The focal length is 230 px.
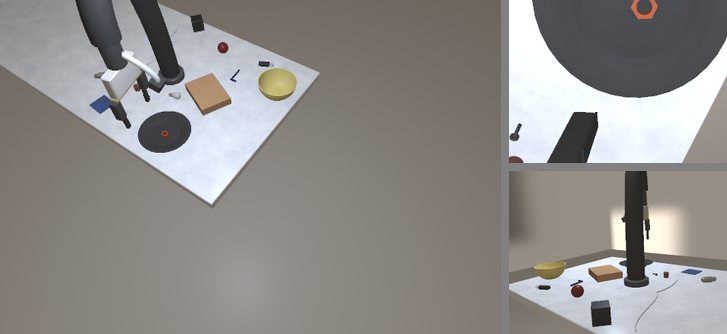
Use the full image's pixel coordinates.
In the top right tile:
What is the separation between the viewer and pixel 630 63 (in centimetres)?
22.1

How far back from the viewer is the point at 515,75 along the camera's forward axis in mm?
244

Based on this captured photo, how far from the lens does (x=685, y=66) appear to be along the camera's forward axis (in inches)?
8.26

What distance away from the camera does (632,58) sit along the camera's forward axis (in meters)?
0.22

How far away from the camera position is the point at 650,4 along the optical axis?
197 mm

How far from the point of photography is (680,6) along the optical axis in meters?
0.20

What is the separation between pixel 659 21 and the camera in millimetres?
202
